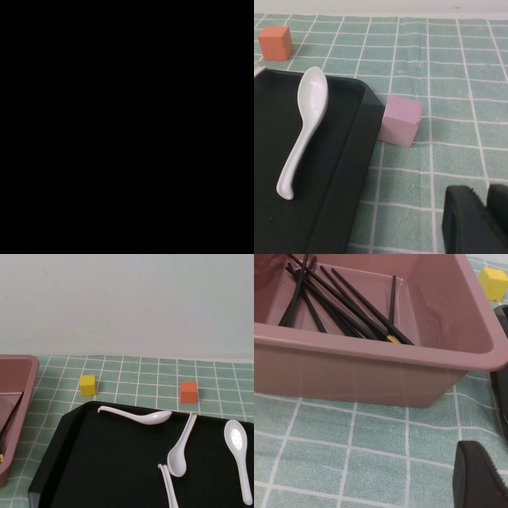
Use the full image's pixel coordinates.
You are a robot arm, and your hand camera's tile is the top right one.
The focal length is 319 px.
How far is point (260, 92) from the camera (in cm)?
39.7
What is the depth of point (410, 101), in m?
0.304
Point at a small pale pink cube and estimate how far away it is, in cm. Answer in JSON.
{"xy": [400, 120], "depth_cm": 28.9}
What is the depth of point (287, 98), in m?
0.384
